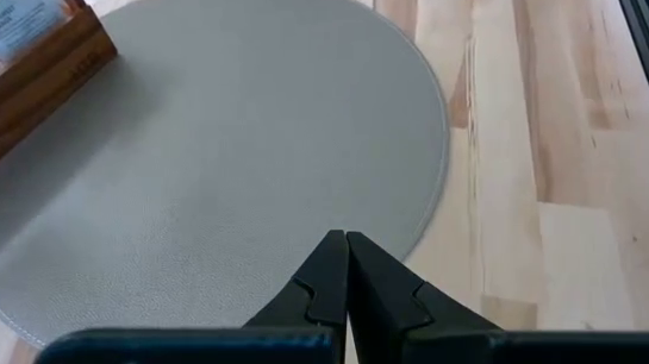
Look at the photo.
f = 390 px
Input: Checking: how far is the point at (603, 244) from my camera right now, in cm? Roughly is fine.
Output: 24 cm
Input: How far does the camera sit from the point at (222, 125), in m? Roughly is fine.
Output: 0.30 m
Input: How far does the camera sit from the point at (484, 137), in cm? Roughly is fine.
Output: 29 cm
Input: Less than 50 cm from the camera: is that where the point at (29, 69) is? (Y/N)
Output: Y
